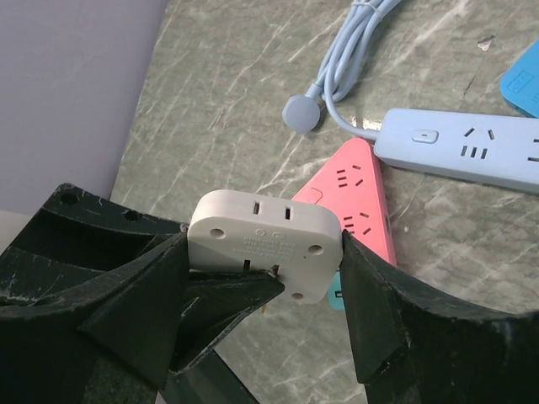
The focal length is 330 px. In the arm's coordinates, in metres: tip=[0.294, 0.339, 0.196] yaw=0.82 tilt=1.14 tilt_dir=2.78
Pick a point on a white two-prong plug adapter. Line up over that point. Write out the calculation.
White two-prong plug adapter: pixel (242, 231)
Where the gripper would land: (263, 241)
Gap right in the picture: about 0.006 m (as if seen from straight overhead; perspective puts the point's pixel left of the landing spot)
Gap up in the picture: about 0.003 m
Picture right, in the arm's axes = (cos(yaw), sin(yaw)) = (cos(0.82), sin(0.82)) = (0.682, 0.731)
Picture up, in the arm's axes = (-sin(yaw), cos(yaw)) = (-0.731, 0.682)
Move = gap right * picture right + gap up * picture up = 0.006 * (0.682, 0.731) + 0.003 * (-0.731, 0.682) = (0.002, 0.006) m
Target = tip + move = (0.294, 0.339) + (0.002, 0.006) = (0.296, 0.345) m
Length of the move = sqrt(0.002^2 + 0.006^2) = 0.006 m
Lined up before the move (within 0.02 m)? 0.006 < 0.02, so yes
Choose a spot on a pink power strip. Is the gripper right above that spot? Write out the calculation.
Pink power strip: pixel (347, 185)
Where the gripper would land: (263, 241)
Gap right in the picture: about -0.034 m (as if seen from straight overhead; perspective puts the point's pixel right of the landing spot)
Gap up in the picture: about 0.047 m
Picture right, in the arm's axes = (cos(yaw), sin(yaw)) = (cos(0.82), sin(0.82)) = (0.682, 0.731)
Picture up, in the arm's axes = (-sin(yaw), cos(yaw)) = (-0.731, 0.682)
Move = gap right * picture right + gap up * picture up = -0.034 * (0.682, 0.731) + 0.047 * (-0.731, 0.682) = (-0.058, 0.007) m
Target = tip + move = (0.294, 0.339) + (-0.058, 0.007) = (0.236, 0.346) m
Length of the move = sqrt((-0.058)^2 + 0.007^2) = 0.058 m
Lined up (within 0.02 m)? 0.058 >= 0.02, so no
